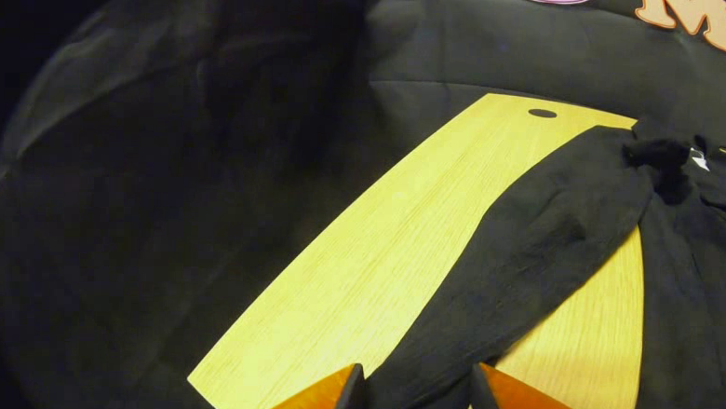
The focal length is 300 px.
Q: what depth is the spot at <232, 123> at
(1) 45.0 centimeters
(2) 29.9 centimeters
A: (1) 45.0 centimeters
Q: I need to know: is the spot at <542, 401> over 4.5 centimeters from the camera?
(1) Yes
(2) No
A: (1) Yes
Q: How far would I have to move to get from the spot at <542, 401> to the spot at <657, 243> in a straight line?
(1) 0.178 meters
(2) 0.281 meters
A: (1) 0.178 meters
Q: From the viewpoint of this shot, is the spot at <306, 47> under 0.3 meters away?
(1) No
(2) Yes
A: (1) No
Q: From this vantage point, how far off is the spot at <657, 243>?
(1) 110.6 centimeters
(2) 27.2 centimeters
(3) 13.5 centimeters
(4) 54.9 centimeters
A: (3) 13.5 centimeters
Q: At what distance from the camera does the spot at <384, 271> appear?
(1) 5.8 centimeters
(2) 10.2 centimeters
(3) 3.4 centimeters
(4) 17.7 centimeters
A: (4) 17.7 centimeters
